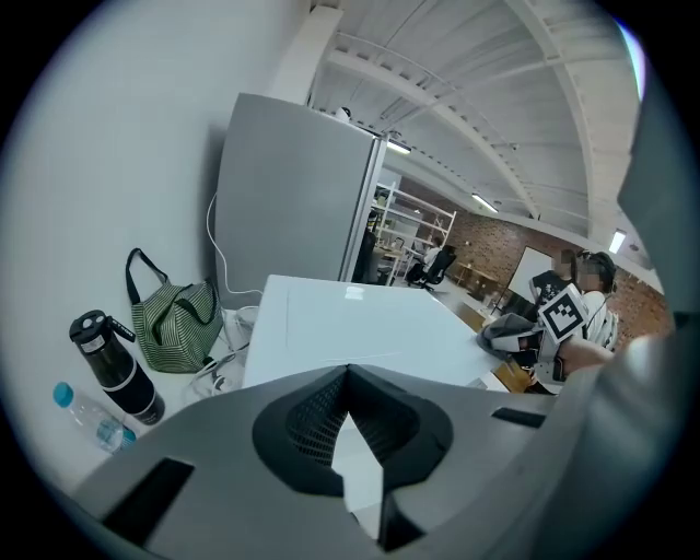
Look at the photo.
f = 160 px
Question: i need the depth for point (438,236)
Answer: about 3.84 m

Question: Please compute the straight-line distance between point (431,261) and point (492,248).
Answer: about 2.11 m

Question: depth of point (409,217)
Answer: about 3.58 m

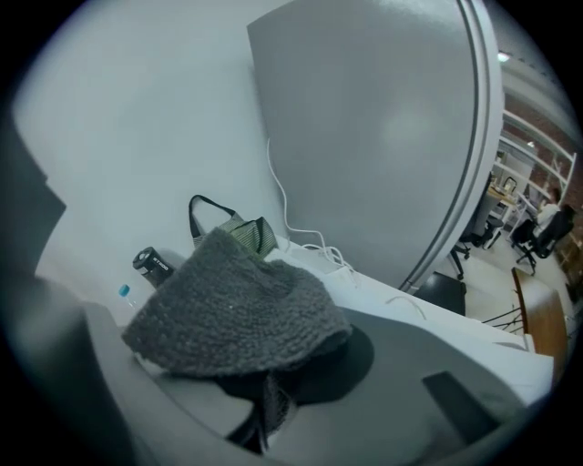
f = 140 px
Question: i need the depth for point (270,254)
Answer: about 0.40 m

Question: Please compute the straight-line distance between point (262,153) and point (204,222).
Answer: about 0.32 m

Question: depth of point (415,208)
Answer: about 0.27 m

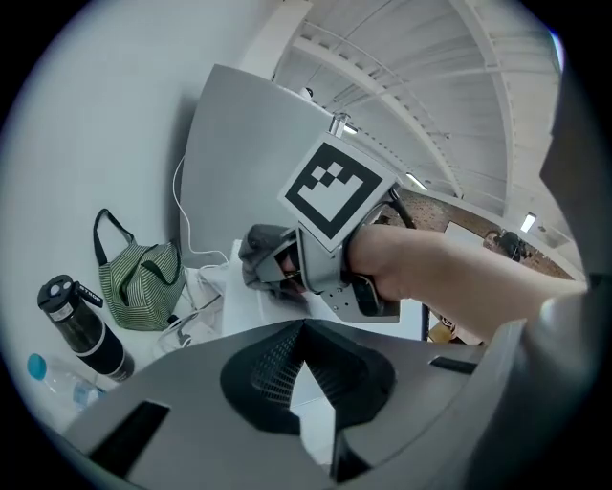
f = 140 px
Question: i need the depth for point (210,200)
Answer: about 0.45 m

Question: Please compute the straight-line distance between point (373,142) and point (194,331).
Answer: about 4.04 m

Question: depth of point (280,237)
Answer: about 0.15 m

